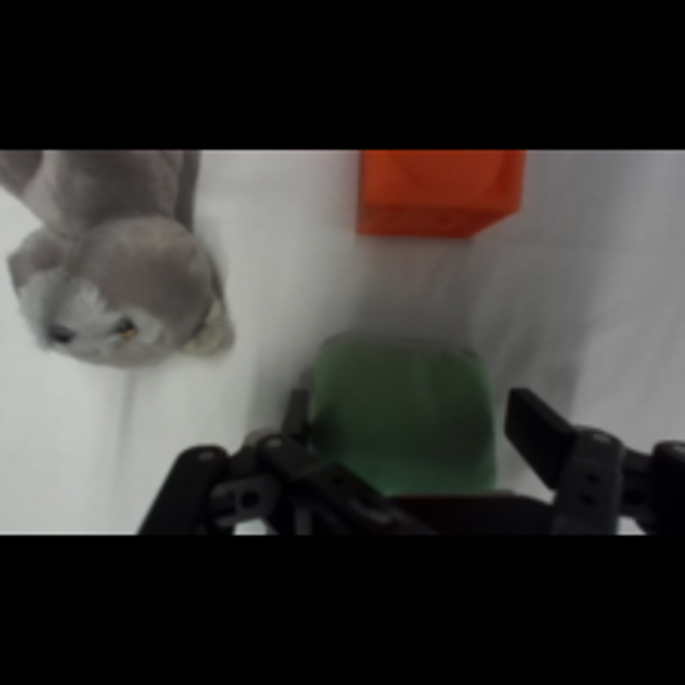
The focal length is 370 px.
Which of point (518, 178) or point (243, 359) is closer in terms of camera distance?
point (518, 178)

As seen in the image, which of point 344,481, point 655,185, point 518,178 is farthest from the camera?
point 655,185

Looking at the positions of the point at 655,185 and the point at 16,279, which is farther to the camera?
the point at 655,185

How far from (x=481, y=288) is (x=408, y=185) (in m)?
0.076

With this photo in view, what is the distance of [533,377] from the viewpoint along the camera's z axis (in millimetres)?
187

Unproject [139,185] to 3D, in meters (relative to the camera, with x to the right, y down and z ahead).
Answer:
(-0.077, -0.061, 0.139)

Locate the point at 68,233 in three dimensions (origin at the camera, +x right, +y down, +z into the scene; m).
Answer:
(-0.103, -0.042, 0.138)

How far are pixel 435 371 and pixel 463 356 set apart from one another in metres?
0.017

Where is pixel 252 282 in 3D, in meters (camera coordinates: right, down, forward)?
(-0.046, -0.032, 0.185)

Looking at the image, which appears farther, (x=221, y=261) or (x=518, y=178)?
(x=221, y=261)

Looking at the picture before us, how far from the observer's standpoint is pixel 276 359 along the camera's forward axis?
0.189 meters

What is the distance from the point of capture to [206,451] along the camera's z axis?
10.2 centimetres

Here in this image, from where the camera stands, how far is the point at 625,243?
0.181 metres

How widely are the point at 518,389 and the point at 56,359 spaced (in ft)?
0.725

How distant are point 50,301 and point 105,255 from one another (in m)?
0.024

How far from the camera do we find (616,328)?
18.4 cm

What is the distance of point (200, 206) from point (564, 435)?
0.596ft

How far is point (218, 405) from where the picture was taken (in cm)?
19.1

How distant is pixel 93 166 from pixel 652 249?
245 mm

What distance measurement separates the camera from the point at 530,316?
0.185 meters

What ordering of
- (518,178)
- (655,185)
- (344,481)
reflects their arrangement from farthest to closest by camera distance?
(655,185) → (518,178) → (344,481)

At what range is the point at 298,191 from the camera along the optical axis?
18.1 cm

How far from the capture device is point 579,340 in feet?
0.608
